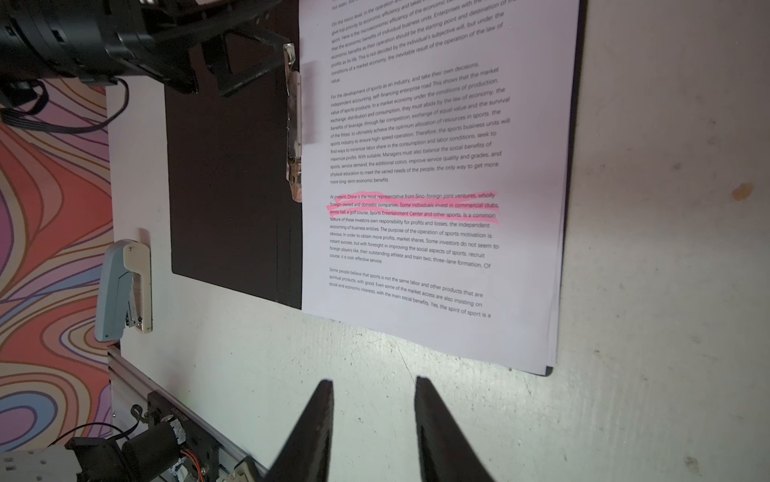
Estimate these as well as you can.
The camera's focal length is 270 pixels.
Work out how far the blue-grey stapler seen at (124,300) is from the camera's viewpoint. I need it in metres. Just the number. 0.433
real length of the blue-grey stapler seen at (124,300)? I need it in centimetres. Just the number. 13.7
